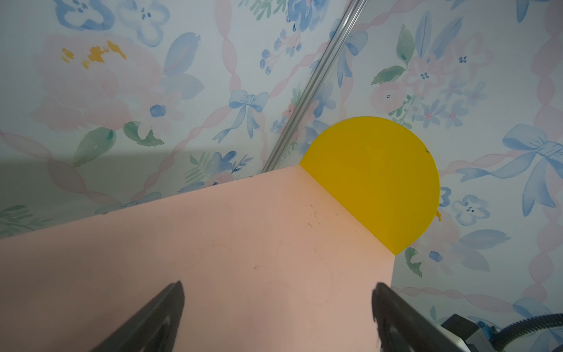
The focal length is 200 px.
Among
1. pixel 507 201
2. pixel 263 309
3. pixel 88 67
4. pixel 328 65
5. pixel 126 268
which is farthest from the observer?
pixel 328 65

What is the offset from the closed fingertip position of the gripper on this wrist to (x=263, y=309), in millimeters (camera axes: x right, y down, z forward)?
(-9, 35, 47)

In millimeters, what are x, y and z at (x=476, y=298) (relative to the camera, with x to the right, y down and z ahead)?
(540, 296, 530)

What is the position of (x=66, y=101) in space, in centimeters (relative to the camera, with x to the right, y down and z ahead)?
(-32.1, -11.3, 30.0)

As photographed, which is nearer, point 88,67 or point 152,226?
point 152,226

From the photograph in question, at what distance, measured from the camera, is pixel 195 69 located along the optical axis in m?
0.403

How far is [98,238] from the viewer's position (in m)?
0.123

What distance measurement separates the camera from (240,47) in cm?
43.9

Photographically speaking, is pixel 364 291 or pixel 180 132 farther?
pixel 180 132

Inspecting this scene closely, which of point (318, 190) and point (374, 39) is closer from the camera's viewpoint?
point (318, 190)

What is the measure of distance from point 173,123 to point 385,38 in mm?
617

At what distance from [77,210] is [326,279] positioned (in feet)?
1.708

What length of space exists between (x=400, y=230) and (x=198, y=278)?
26.9cm

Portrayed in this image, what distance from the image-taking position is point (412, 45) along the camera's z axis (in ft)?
1.743

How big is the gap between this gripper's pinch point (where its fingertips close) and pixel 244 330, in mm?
54

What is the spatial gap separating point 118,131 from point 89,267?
1.173ft

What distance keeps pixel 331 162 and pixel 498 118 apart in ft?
1.496

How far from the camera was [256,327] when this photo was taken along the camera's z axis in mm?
130

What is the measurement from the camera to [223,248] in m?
0.159

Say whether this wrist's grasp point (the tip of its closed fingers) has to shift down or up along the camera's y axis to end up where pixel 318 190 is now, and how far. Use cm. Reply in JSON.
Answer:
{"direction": "up", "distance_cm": 3.6}

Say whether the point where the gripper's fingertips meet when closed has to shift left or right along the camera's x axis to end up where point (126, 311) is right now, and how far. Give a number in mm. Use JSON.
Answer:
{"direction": "left", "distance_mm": 80}

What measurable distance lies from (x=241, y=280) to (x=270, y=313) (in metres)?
0.030

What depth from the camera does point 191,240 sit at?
0.151m

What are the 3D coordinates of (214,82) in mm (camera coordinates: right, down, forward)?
(-143, -210, 452)

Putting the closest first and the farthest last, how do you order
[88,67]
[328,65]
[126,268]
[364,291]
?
[126,268], [364,291], [88,67], [328,65]

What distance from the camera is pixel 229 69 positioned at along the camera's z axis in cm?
45.6

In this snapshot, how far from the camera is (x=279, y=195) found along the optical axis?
0.252m
